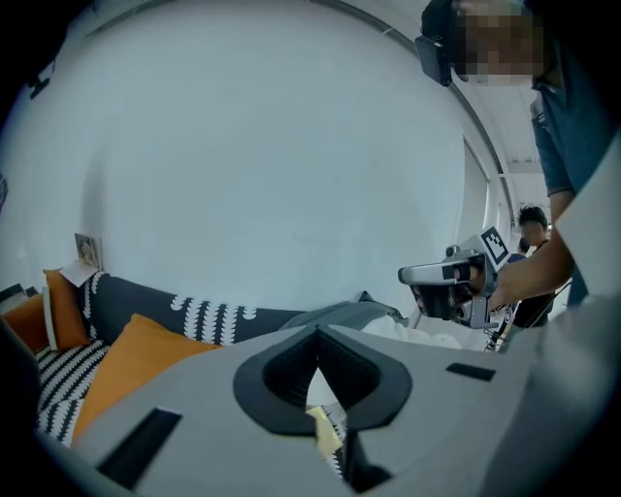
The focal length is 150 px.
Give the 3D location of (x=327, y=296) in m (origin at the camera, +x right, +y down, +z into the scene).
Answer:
(0.063, 0.187, 0.581)

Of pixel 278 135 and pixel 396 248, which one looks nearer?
pixel 278 135

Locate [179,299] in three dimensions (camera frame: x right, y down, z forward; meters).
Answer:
(-0.454, 0.168, 0.389)

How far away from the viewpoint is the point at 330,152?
0.490 m

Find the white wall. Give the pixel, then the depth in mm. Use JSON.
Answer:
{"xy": [290, 146], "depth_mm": 448}

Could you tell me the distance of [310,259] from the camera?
1.772ft

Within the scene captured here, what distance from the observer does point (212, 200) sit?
411 mm

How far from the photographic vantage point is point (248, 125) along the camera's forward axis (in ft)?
1.287

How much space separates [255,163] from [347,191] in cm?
35.1

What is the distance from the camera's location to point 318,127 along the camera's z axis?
458mm

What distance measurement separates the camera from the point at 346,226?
560 millimetres

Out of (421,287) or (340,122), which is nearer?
(421,287)

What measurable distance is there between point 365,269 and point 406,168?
1.788ft

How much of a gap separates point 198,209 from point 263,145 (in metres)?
0.306

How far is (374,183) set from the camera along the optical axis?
1.851 feet

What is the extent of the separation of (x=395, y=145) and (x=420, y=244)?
1.764 ft

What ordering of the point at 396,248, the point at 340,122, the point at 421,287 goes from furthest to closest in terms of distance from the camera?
the point at 396,248
the point at 340,122
the point at 421,287

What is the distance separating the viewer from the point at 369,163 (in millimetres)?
540
